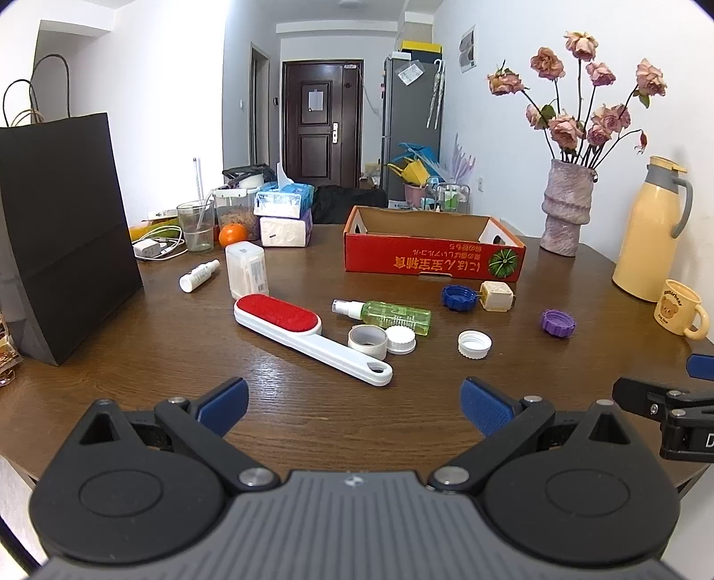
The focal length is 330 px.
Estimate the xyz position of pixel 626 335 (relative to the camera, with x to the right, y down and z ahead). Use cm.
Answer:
(45.6, 6.4, 42.1)

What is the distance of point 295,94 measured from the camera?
4231 mm

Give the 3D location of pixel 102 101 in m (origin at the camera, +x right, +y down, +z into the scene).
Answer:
(-2.555, -1.988, 2.193)

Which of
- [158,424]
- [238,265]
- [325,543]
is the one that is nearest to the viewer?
[325,543]

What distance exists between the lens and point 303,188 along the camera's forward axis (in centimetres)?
72.2

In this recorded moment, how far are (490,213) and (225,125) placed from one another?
2345 mm

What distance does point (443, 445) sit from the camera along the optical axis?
271 mm

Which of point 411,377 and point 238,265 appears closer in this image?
point 411,377

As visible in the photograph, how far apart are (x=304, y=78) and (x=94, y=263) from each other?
16.040 feet

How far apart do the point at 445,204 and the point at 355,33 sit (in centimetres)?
360.1

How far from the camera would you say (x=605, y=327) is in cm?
44.4

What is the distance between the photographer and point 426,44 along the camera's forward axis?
2.623 meters

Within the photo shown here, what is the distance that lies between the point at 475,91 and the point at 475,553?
2.579m

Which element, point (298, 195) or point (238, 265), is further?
point (298, 195)

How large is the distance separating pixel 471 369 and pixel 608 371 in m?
0.207

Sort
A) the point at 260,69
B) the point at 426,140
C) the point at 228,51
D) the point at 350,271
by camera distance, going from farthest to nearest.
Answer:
the point at 260,69 > the point at 426,140 > the point at 228,51 > the point at 350,271

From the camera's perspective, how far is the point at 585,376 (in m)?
0.342

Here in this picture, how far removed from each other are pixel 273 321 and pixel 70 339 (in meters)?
0.317

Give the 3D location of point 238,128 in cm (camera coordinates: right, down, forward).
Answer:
(-117.5, -169.2, 289.9)

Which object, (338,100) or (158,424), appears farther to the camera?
(338,100)

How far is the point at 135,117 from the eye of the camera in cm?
233.1

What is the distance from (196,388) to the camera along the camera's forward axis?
323 millimetres

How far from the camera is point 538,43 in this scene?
3.381 feet
